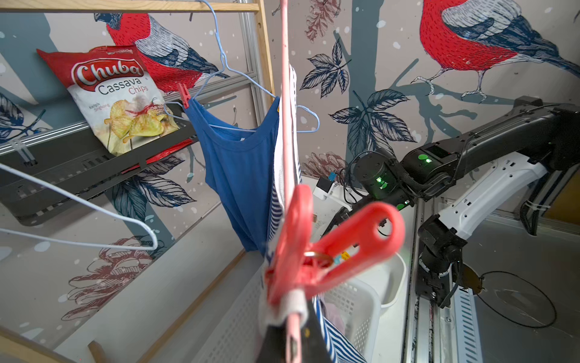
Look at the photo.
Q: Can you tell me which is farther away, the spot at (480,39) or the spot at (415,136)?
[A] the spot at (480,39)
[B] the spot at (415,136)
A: B
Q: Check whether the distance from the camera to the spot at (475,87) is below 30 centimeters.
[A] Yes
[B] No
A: B
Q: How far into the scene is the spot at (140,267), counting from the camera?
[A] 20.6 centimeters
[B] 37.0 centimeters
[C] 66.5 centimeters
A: C
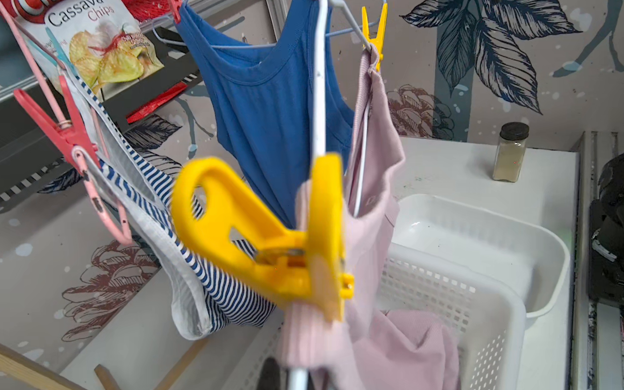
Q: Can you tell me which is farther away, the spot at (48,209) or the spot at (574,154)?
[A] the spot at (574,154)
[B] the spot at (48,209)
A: A
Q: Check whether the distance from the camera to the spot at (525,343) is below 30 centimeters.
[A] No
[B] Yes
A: A
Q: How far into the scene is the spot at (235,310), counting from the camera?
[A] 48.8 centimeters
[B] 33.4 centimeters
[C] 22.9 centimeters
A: B
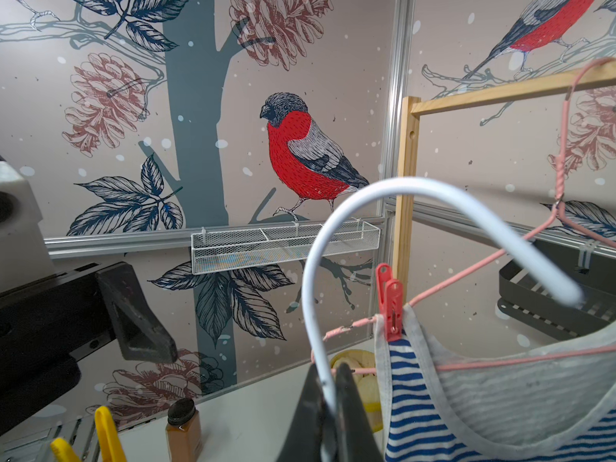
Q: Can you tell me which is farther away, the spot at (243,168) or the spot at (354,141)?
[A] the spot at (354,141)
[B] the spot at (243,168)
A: A
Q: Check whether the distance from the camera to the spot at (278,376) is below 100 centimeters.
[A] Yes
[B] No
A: A
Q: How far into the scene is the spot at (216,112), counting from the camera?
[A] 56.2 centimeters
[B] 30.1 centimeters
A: A
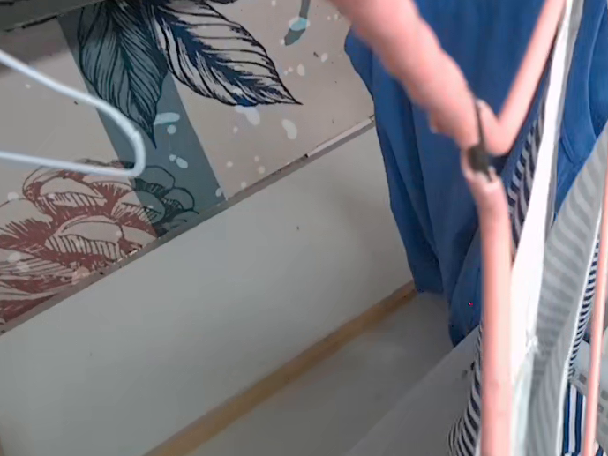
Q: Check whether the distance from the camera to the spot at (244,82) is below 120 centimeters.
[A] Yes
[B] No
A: A
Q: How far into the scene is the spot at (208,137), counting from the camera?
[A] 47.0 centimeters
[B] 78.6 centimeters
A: B
